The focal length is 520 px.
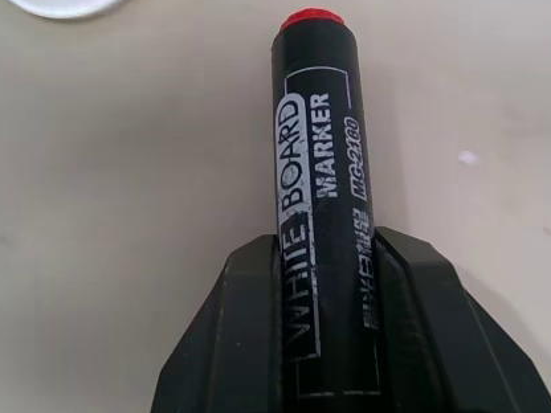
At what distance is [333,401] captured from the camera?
74 millimetres

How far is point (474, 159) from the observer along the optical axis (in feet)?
0.382

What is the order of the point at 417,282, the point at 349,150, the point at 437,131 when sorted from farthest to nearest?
the point at 437,131, the point at 349,150, the point at 417,282

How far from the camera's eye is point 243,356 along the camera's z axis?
6.2 centimetres

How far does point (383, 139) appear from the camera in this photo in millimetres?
120

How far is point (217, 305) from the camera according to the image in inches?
2.84

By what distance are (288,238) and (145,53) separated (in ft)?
0.232

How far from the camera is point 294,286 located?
8.3 centimetres

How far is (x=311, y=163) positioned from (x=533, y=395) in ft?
0.163

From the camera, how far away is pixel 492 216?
0.109m

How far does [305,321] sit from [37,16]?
4.48 inches

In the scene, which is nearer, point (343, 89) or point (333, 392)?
point (333, 392)

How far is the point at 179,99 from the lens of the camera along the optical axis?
0.124 metres

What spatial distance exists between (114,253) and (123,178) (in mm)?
18

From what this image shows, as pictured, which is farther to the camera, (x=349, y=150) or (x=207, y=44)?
(x=207, y=44)

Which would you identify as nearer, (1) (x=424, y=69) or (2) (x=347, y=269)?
(2) (x=347, y=269)

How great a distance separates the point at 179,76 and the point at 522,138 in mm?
82

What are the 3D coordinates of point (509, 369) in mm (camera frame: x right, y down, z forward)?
(28, 20, 62)

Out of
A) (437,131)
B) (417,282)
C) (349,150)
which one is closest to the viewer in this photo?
(417,282)

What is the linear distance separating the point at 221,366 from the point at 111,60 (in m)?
0.095

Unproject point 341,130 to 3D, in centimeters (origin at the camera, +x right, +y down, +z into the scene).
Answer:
(1.2, -1.4, 9.6)

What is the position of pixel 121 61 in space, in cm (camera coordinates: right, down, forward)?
(-3.8, -3.6, 13.1)

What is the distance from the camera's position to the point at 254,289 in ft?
0.239
